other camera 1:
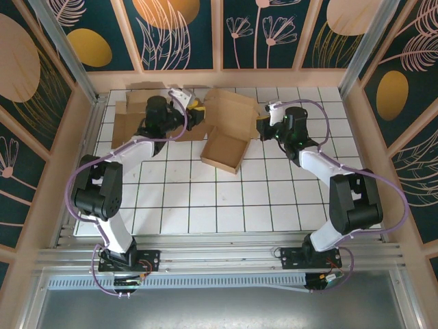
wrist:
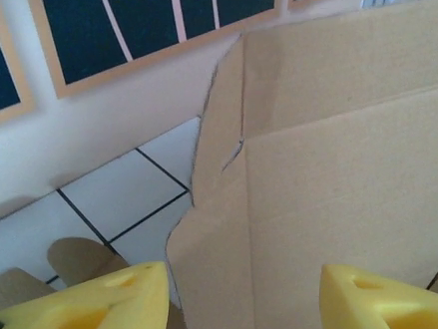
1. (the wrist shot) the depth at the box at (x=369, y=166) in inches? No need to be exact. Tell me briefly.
Depth: 7 inches.
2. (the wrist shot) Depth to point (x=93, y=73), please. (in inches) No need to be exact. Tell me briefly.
Roughly 15 inches from the viewpoint.
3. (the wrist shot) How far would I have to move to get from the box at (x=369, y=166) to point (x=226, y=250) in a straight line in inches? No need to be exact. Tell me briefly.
3 inches or so.
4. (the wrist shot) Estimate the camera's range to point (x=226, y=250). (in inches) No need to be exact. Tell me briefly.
Its depth is about 7 inches.
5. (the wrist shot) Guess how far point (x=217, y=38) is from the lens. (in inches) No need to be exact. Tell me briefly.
The depth is 19 inches.
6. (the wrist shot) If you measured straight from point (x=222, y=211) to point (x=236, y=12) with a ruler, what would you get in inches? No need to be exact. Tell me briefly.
Just about 15 inches.
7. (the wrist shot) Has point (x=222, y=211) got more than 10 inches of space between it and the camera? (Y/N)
N.
